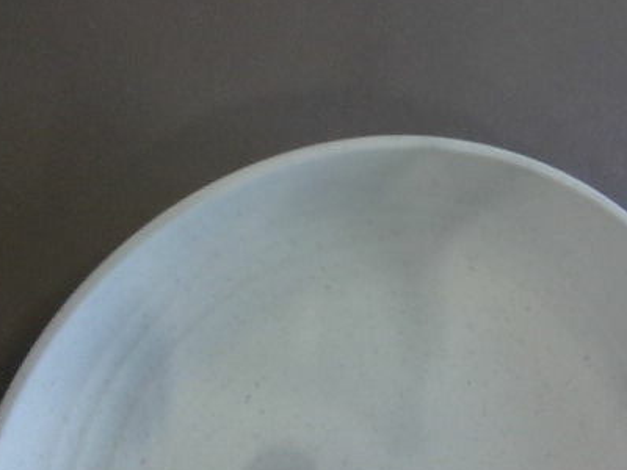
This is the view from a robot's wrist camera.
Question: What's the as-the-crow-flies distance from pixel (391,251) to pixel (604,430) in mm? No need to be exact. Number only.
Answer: 82

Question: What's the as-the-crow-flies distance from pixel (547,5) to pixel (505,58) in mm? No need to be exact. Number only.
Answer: 21

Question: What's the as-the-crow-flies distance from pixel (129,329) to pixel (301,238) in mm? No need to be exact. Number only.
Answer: 45

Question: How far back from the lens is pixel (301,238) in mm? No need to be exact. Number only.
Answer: 176

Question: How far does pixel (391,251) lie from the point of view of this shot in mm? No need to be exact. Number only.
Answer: 185

